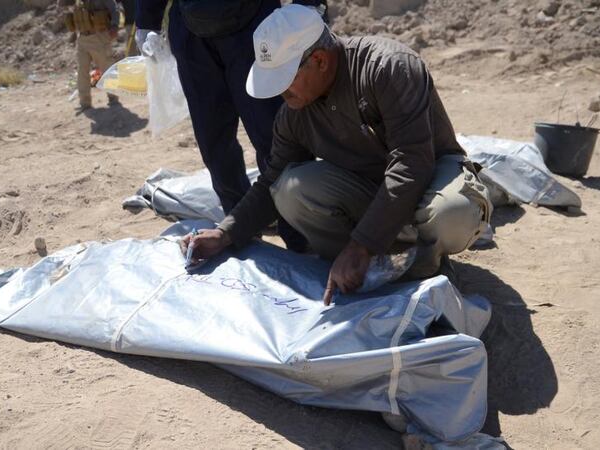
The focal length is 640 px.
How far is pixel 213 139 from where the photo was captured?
2.87m

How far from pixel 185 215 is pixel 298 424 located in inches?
66.3

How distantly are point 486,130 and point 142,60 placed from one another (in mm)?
2552

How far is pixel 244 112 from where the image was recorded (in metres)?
2.66

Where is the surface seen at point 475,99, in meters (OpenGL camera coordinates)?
(1.46, 1.04, -5.33)

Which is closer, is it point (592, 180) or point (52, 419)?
point (52, 419)

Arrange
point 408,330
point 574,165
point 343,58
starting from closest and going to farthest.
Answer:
point 408,330 → point 343,58 → point 574,165

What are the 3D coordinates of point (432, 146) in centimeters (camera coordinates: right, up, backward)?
(42, 25, -205)

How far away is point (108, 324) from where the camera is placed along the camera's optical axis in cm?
214

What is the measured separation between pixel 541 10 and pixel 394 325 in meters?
5.83

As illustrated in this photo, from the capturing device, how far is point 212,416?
1839 millimetres

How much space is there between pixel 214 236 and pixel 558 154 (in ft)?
7.55

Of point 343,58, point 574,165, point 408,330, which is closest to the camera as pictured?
point 408,330

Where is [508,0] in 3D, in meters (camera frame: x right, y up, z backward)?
(2.28, 2.46, -7.02)

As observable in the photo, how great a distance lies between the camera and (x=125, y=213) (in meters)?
3.50

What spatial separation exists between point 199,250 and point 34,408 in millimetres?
776

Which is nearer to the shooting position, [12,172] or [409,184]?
[409,184]

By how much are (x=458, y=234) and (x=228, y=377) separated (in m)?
0.89

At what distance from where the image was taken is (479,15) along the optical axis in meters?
7.07

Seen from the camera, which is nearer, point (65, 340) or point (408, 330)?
point (408, 330)

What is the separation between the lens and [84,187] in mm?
3864

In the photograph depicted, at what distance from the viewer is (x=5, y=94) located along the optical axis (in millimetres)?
7298

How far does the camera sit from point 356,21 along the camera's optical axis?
7902mm
